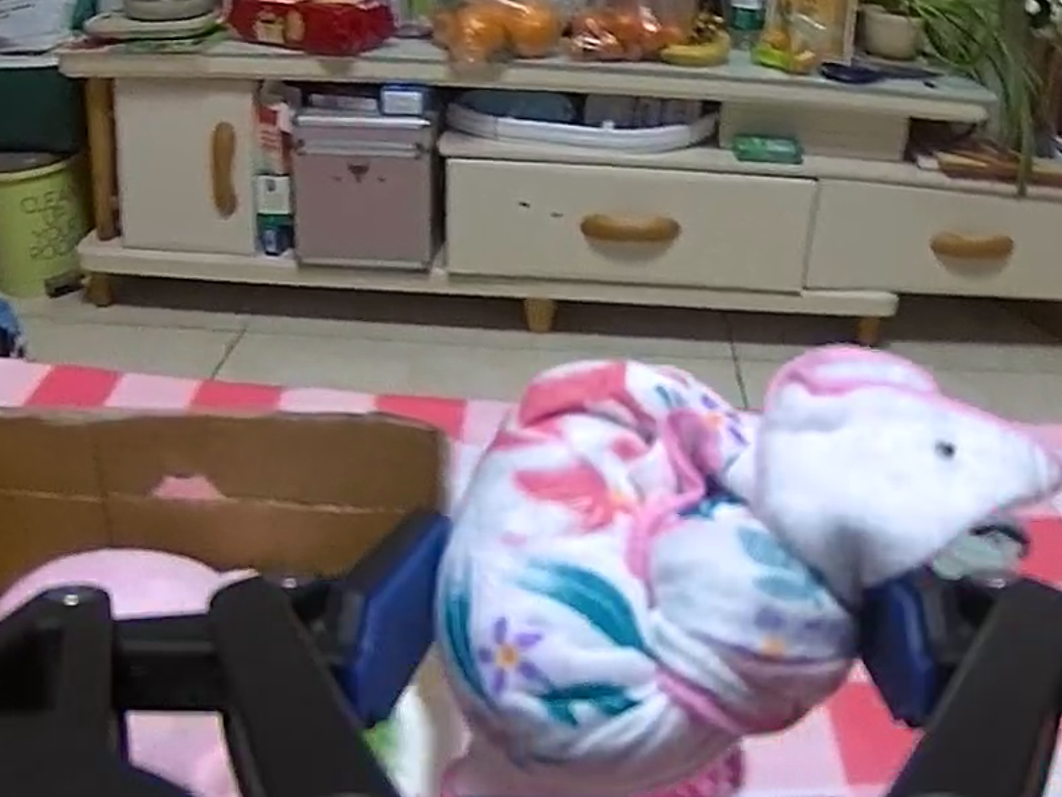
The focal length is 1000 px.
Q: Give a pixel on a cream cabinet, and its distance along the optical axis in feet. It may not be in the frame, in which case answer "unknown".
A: (630, 189), 5 ft
